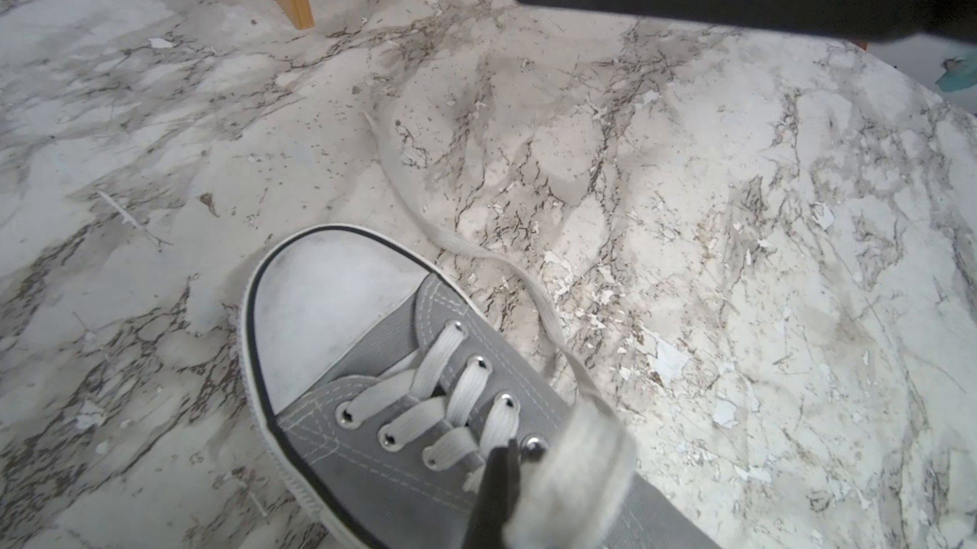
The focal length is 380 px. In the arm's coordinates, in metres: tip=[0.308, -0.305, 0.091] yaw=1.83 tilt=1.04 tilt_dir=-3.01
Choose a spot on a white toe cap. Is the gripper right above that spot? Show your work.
White toe cap: pixel (331, 310)
Going straight down, the gripper lands at: (478, 482)
Gap right in the image ≈ -0.060 m
Gap up in the image ≈ 0.049 m
Image right, in the arm's axes = (cos(yaw), sin(yaw)) = (cos(1.83), sin(1.83)) = (-0.256, 0.967)
Image up, in the arm's axes = (-sin(yaw), cos(yaw)) = (-0.967, -0.256)
Move = gap right × image right + gap up × image up = -0.060 × (-0.256, 0.967) + 0.049 × (-0.967, -0.256) = (-0.032, -0.071) m
Goal = tip + move = (0.308, -0.305) + (-0.032, -0.071) = (0.276, -0.376) m
Distance to move = √((-0.032)² + (-0.071)²) = 0.078 m
Lined up (within 0.02 m)? 0.078 ≥ 0.02, so no
